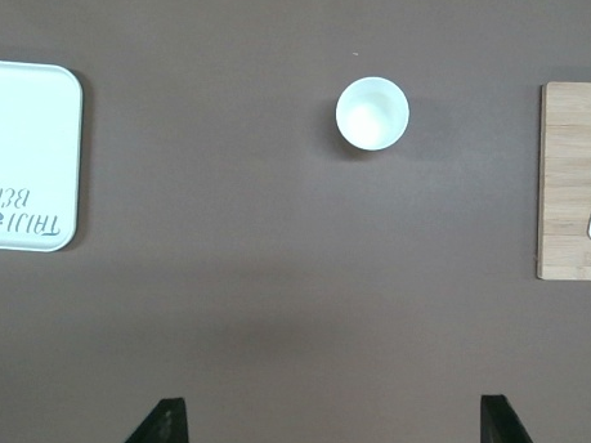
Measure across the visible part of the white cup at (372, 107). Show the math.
True span: about 8.6 cm
Opposite edges: (372, 77), (372, 150)
Span in pixels = 150 - 77 = 73 px
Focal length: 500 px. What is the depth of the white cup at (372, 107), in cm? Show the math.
Depth = focal length * true span / span in pixels = 500 * 8.6 / 73 = 58.9 cm
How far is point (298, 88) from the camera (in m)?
0.600
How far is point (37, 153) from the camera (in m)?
0.590
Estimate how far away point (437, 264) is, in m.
0.611
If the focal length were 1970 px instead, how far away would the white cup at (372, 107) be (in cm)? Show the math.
Depth = focal length * true span / span in pixels = 1970 * 8.6 / 73 = 232.1 cm
